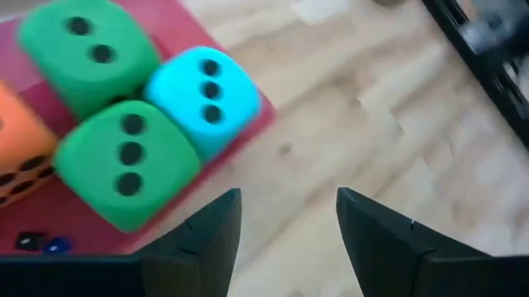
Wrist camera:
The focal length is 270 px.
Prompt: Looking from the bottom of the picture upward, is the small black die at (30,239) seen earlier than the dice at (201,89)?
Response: yes

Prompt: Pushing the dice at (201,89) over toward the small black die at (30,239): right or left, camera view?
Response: left

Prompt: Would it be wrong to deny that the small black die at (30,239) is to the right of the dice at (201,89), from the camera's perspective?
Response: no

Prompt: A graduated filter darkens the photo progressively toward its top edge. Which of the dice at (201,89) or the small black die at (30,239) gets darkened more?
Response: the dice

